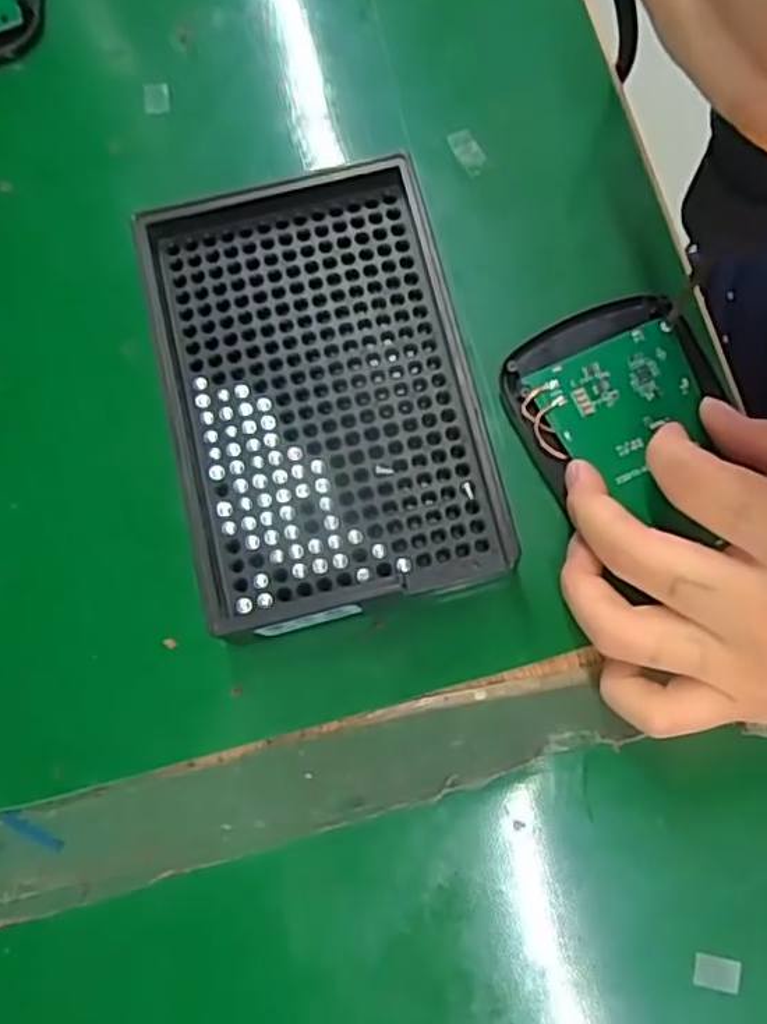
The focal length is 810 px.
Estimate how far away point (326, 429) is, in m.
0.239
